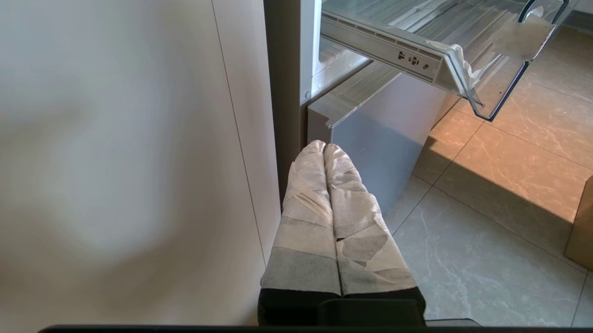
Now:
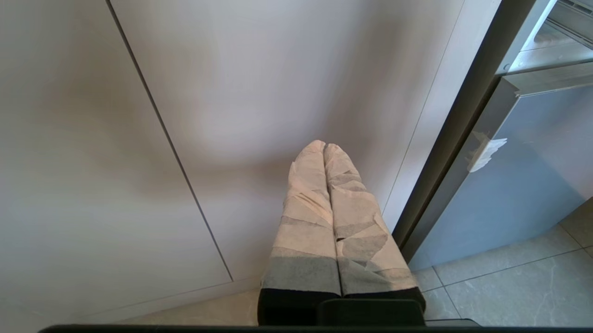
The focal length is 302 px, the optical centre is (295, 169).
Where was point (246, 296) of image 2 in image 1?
out of view
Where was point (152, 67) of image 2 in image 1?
out of view
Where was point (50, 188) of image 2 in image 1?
out of view
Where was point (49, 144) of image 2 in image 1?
out of view
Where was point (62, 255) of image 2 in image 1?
out of view
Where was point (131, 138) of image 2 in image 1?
out of view
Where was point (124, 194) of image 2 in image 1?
out of view
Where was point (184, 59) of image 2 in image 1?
out of view
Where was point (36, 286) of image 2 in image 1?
out of view
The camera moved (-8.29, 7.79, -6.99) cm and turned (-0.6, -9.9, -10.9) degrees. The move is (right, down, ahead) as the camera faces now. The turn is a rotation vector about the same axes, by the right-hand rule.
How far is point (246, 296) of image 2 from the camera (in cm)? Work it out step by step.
Same point in image 1: out of view, so can't triangulate
Depth ≈ 100.2 cm
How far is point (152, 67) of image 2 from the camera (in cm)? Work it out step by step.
Same point in image 1: out of view, so can't triangulate
Depth ≈ 37.7 cm
